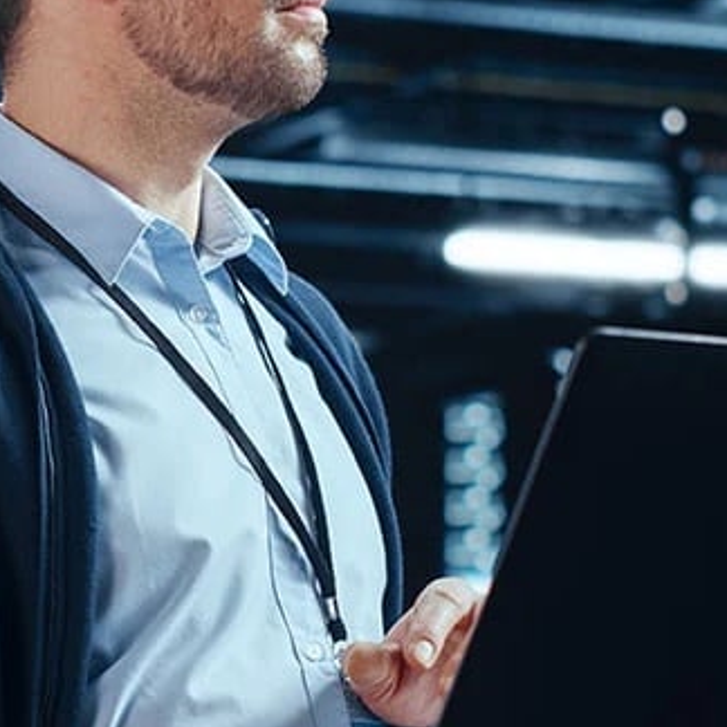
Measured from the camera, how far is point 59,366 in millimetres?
2637

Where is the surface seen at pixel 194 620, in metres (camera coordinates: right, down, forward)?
(-0.10, 0.15, 2.67)

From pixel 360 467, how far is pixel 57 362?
449 millimetres

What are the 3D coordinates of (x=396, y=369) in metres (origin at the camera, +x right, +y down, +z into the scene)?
(0.08, 0.01, 11.48)

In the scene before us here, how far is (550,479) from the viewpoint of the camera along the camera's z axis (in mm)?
2296

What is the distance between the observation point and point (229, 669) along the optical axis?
2.67 meters

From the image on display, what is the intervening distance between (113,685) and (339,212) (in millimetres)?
10931

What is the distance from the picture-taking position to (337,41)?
67.7ft

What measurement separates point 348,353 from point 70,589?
0.65 metres

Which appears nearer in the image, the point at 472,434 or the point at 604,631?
the point at 604,631

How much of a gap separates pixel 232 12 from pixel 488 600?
65 cm

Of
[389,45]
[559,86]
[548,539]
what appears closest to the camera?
[548,539]

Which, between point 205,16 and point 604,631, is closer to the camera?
point 604,631

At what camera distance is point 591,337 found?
7.30ft

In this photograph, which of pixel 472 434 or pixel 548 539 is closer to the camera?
pixel 548 539

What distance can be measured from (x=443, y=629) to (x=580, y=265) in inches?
695

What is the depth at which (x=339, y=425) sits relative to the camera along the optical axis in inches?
121

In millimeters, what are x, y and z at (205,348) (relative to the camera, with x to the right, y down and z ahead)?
(-97, -9, 2883)

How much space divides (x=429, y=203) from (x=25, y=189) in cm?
1427

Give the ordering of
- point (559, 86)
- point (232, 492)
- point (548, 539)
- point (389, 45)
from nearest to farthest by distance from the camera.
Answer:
1. point (548, 539)
2. point (232, 492)
3. point (389, 45)
4. point (559, 86)

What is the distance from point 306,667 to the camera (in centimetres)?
272

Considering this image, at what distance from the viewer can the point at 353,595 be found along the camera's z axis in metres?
2.87

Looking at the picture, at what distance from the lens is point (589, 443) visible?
2299 millimetres
